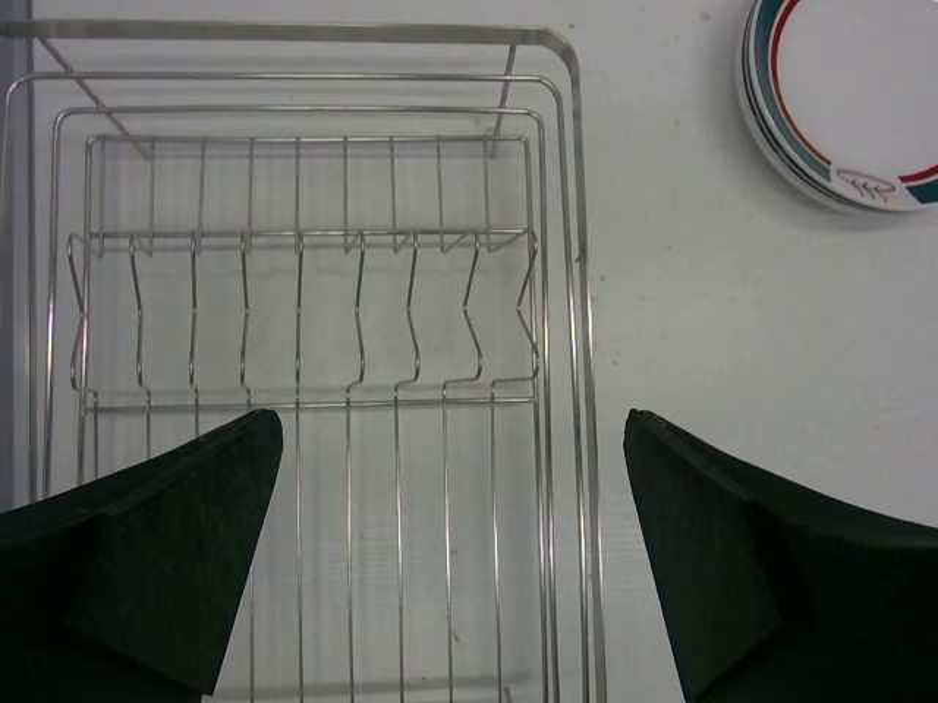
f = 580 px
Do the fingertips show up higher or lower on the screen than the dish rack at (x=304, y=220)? lower
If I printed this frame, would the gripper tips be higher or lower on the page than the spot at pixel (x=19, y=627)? higher
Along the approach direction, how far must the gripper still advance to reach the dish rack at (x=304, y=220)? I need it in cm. about 23.1 centimetres
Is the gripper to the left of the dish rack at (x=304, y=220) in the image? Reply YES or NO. NO
